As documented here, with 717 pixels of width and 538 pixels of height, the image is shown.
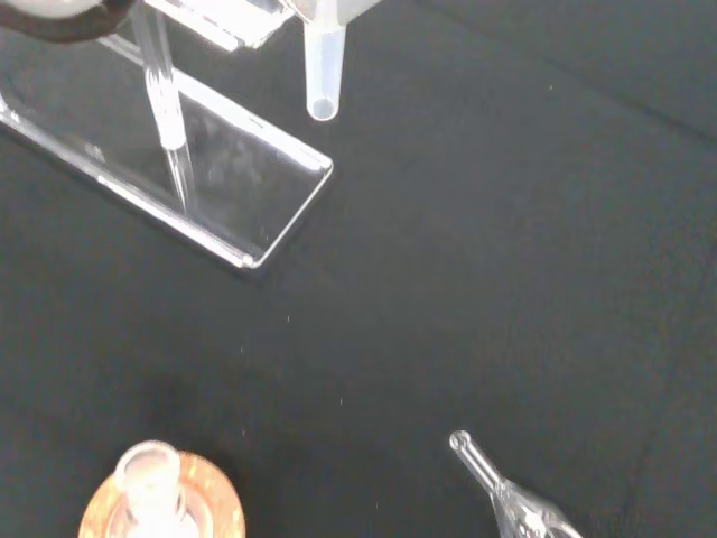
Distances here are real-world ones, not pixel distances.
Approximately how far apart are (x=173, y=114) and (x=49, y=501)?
23.4 cm

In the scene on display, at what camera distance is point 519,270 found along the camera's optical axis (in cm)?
45.3

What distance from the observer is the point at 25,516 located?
1.169 feet

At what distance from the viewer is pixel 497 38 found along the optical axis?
0.54 m

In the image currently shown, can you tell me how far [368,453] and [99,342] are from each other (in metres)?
0.17

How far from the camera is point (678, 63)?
55.3cm

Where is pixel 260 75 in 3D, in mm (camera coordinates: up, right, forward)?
(142, -74, 500)

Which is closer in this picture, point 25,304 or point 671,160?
point 25,304

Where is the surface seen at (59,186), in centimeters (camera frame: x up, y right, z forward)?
(5.4, -19.3, 44.2)

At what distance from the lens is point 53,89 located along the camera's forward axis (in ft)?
1.55

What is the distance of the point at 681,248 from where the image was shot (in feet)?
1.56

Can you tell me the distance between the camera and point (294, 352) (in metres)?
0.41

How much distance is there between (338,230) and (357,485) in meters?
0.16

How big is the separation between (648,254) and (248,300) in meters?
0.27

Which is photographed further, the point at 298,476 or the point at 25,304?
the point at 25,304

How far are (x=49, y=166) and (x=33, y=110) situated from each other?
0.05 metres

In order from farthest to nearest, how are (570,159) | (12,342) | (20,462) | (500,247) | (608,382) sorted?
(570,159), (500,247), (608,382), (12,342), (20,462)

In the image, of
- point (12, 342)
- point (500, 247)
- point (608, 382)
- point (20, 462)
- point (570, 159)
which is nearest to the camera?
point (20, 462)

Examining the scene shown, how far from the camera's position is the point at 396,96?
1.658ft

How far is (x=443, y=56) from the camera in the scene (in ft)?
1.73

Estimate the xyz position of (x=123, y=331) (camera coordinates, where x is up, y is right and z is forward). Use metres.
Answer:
(-0.036, -0.140, 0.405)

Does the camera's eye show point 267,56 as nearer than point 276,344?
No

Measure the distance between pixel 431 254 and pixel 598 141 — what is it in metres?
0.17
